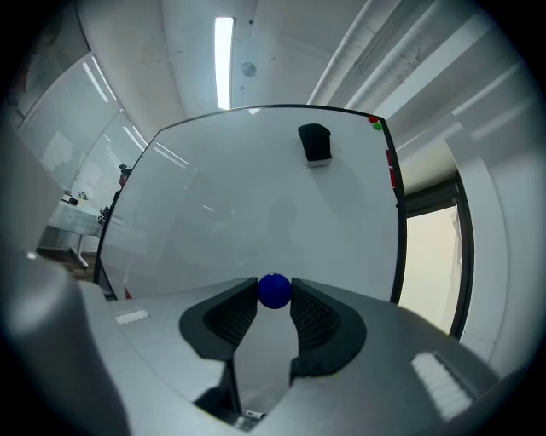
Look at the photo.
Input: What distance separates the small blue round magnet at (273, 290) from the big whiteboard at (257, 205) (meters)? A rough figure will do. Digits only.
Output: 0.19
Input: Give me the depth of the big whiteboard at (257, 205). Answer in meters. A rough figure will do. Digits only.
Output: 0.26
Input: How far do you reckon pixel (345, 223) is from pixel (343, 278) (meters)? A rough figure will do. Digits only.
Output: 0.10
